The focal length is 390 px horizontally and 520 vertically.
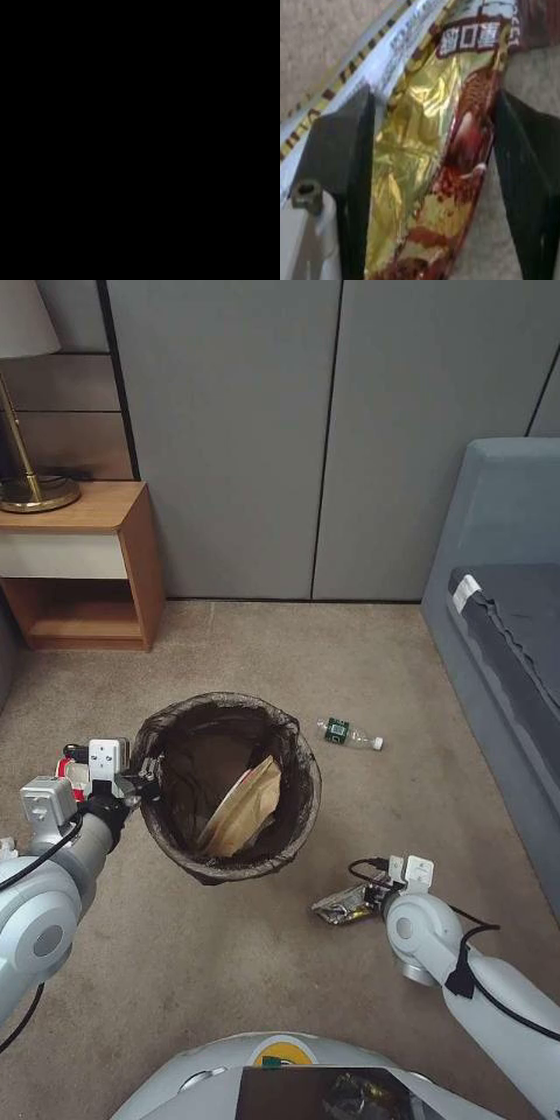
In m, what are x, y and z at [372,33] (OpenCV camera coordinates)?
(-0.017, -0.028, 0.132)

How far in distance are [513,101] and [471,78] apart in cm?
1.9

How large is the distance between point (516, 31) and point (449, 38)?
22mm

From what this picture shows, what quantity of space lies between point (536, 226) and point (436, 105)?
0.153 ft

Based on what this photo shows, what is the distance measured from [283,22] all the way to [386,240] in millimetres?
72

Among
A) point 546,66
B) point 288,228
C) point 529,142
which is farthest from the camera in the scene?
point 546,66

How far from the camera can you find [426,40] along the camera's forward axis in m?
0.129

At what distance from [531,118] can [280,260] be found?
0.070 metres

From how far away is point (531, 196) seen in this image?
9.6 cm

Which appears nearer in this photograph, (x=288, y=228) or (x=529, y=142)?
(x=288, y=228)

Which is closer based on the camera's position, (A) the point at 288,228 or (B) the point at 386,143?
(A) the point at 288,228

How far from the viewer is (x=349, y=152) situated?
0.094 meters

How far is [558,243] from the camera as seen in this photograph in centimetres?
8.9

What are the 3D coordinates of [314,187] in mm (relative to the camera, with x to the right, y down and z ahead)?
(-23, 8, 82)

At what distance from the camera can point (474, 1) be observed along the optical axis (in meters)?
0.128

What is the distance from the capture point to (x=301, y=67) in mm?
139

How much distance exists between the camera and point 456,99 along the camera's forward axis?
0.413ft

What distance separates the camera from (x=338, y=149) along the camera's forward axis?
95mm

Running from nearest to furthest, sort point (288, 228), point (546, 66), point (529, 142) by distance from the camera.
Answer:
point (288, 228) < point (529, 142) < point (546, 66)

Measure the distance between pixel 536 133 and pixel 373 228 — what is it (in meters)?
0.053

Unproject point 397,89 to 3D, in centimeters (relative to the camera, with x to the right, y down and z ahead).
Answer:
(-0.8, -1.3, 12.9)

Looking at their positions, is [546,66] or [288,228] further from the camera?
[546,66]

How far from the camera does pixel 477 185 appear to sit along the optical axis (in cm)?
12.4
